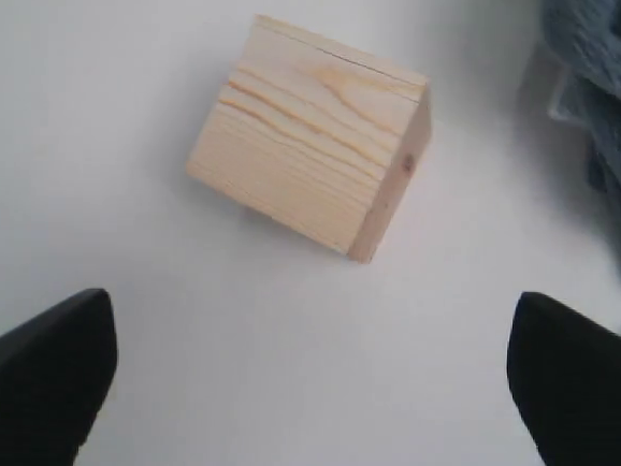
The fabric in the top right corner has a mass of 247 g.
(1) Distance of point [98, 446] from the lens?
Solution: around 30.3 cm
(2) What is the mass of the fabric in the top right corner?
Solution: The fabric has a mass of 247 g.
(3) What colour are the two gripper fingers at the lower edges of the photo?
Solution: The gripper fingers are black.
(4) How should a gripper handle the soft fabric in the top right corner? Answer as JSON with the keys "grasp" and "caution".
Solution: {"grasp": "pinch a fold of the fabric", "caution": "lift slowly so it does not slip or drag"}
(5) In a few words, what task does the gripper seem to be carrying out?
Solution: Picking up a wooden block
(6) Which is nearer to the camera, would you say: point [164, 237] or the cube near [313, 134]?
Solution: the cube near [313, 134]
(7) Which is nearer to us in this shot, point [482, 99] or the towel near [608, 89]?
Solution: the towel near [608, 89]
